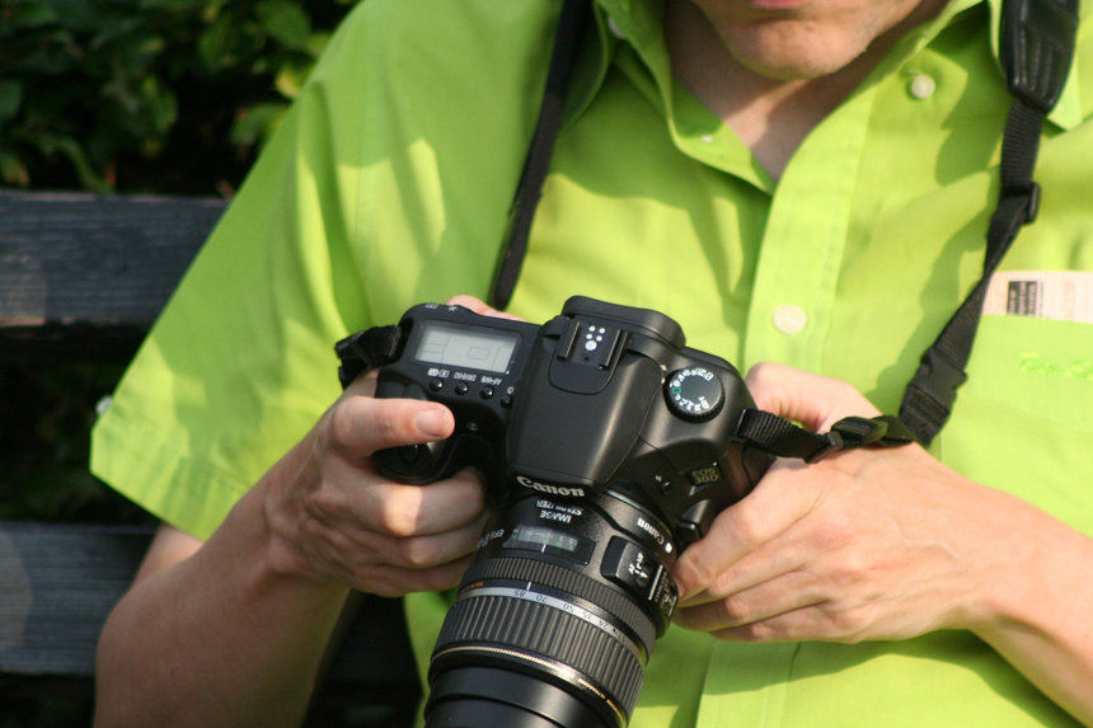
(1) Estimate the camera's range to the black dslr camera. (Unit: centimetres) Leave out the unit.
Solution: 76
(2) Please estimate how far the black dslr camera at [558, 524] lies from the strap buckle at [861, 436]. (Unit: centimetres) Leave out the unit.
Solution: 12
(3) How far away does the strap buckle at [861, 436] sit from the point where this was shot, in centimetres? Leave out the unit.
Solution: 79
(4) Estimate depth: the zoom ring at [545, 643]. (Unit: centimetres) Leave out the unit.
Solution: 74
